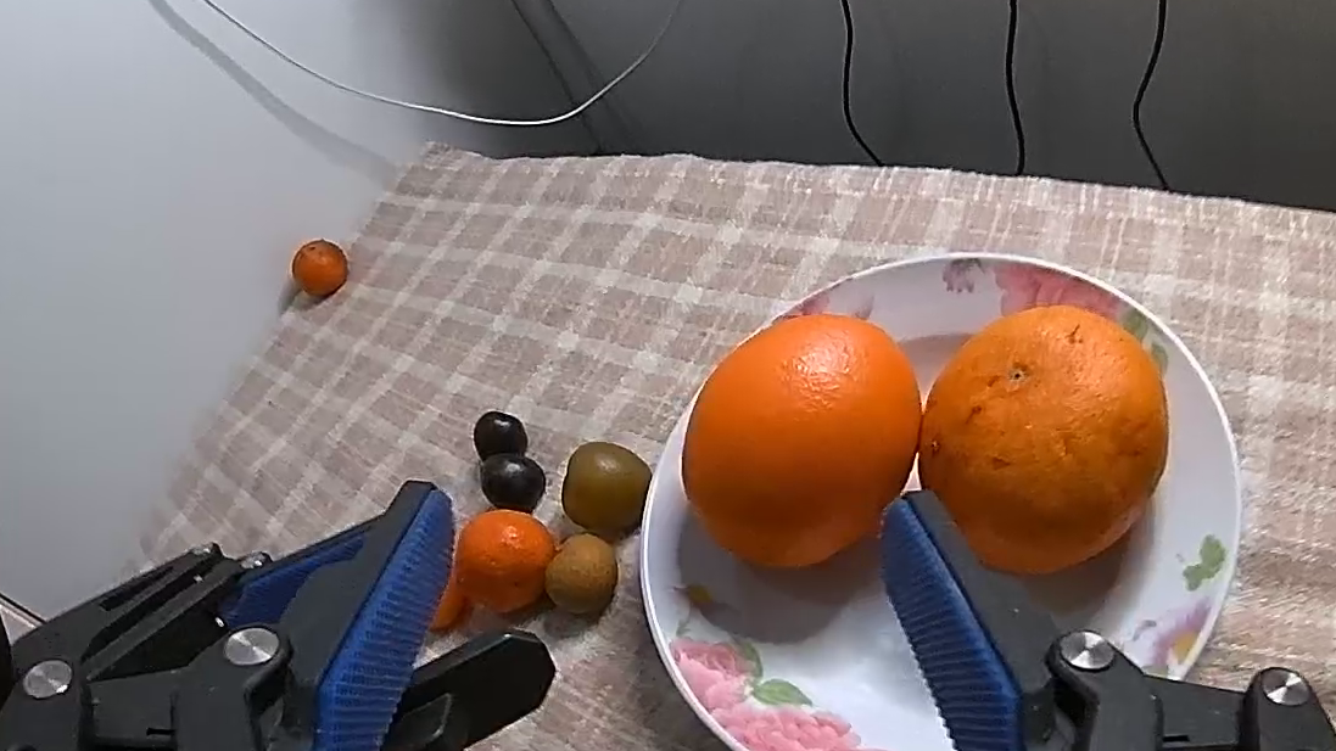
**Question:** How wide does the hand have to open to take the large smooth orange seen at (801, 435)? (in cm)
**Answer:** 7

**Question:** Work out how far the large smooth orange seen at (801, 435) is from the white flowered plate seen at (794, 665). (in cm)
**Answer:** 7

